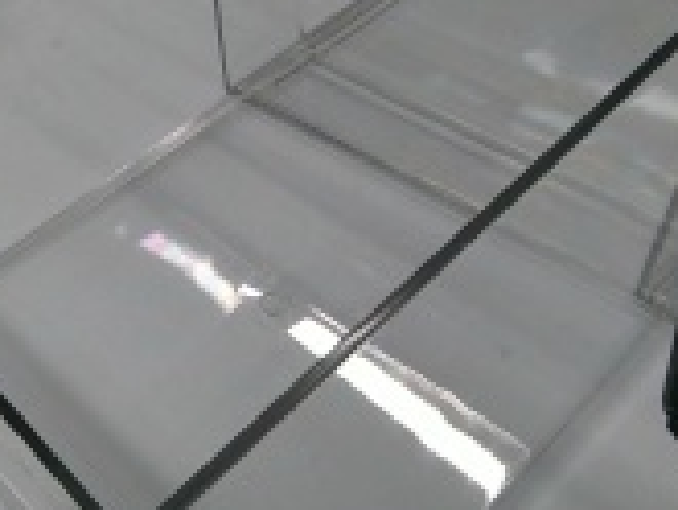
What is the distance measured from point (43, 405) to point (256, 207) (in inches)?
3.22

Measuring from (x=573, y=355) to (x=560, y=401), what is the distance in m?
0.01

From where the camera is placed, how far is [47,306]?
0.23 meters

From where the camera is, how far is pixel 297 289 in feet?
0.76

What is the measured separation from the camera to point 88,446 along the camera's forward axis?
20.0 centimetres

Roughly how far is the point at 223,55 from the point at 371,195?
0.07 m

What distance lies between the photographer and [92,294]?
23.1 cm

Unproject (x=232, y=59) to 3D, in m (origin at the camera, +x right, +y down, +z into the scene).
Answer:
(-0.034, -0.061, 0.276)

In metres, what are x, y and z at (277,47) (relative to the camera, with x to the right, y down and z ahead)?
(-0.020, -0.065, 0.276)

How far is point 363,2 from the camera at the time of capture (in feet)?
0.85

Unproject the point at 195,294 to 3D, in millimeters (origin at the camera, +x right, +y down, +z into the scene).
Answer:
(-38, 10, 231)

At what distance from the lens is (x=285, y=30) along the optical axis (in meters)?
0.27

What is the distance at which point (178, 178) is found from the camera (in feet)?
0.86

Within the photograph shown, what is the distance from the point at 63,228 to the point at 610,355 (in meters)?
0.15

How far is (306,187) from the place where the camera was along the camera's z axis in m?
0.26

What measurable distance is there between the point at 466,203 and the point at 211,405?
9.2 centimetres

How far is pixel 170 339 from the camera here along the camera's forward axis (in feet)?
0.72
